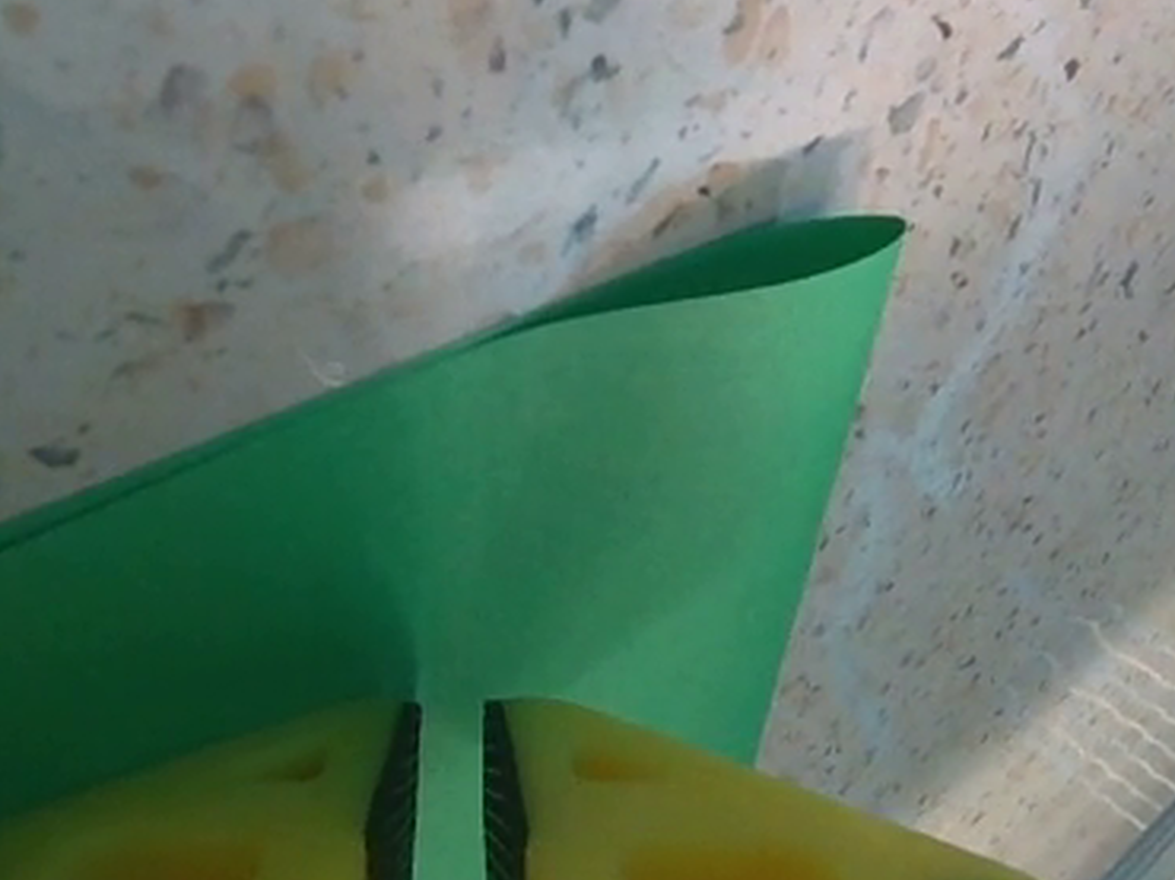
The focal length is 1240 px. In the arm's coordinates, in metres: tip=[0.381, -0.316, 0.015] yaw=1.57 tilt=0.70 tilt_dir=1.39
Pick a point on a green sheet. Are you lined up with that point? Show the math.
Green sheet: at (566, 506)
Spot straight below the gripper: (438, 744)
Error right in the picture ≈ 0.012 m
Error up in the picture ≈ 0.018 m
Picture right, in the arm's axes = (cos(yaw), sin(yaw)) = (cos(1.57), sin(1.57)) = (0.001, 1.000)
Picture up, in the arm's axes = (-sin(yaw), cos(yaw)) = (-1.000, 0.001)
Move = error right × picture right + error up × picture up = 0.012 × (0.001, 1.000) + 0.018 × (-1.000, 0.001) = (-0.018, 0.012) m
New position = tip + move = (0.381, -0.316) + (-0.018, 0.012) = (0.363, -0.304) m
Length of the move = √((-0.018)² + 0.012²) = 0.022 m
Lined up (within 0.02 m)? 0.022 ≥ 0.02, so no
